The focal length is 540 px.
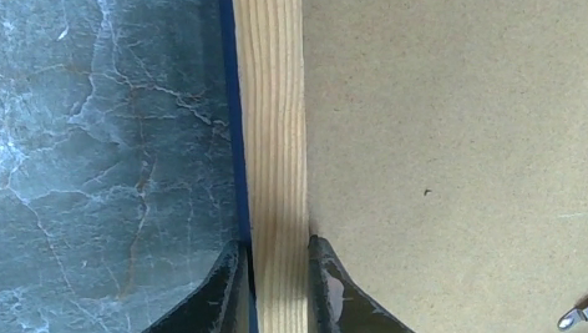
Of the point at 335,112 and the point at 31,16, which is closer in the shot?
the point at 31,16

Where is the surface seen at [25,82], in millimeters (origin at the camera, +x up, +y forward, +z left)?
(19, 124, 62)

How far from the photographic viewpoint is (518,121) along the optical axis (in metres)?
0.160

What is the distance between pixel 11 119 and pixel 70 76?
17mm

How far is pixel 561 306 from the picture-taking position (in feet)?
0.640

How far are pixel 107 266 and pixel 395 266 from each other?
8.6 centimetres

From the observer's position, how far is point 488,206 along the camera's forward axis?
0.169 meters

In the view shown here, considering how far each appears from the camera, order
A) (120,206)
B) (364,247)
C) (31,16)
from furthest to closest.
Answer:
(364,247) > (120,206) > (31,16)

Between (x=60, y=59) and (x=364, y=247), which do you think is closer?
(x=60, y=59)

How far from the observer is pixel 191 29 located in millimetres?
130

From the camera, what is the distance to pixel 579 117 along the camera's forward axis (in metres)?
0.166

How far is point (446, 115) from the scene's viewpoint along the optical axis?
0.153 m

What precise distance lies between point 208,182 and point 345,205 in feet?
0.130

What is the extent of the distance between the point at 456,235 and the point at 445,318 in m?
0.032

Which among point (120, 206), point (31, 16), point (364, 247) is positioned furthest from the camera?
point (364, 247)

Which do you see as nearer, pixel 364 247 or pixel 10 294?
pixel 10 294

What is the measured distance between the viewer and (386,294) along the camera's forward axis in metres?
0.171

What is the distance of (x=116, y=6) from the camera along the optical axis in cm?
12.4

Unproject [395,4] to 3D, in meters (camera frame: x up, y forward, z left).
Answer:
(0.041, 0.138, -0.026)

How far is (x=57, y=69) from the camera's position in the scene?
0.410 feet

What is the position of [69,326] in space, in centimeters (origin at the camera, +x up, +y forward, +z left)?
(-4.5, 14.9, 6.3)

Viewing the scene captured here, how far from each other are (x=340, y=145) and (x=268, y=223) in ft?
0.097

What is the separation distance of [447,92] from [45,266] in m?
0.119
